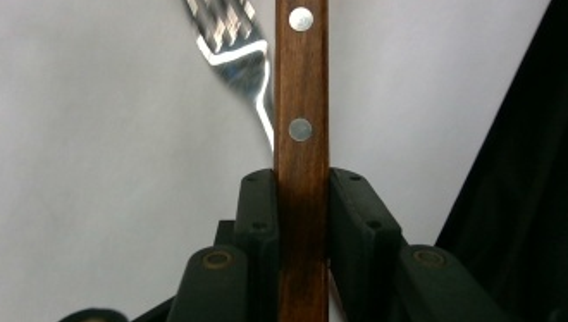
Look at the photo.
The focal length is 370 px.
camera-to-spot at pixel (x=312, y=207) distance: 8.8 centimeters
distance camera to the spot at pixel (x=326, y=150): 8.7 centimeters
the spot at pixel (x=267, y=290) z-depth: 7.0 centimeters
direct distance the spot at pixel (x=62, y=307)–the spot at pixel (x=326, y=150): 12.9 centimeters
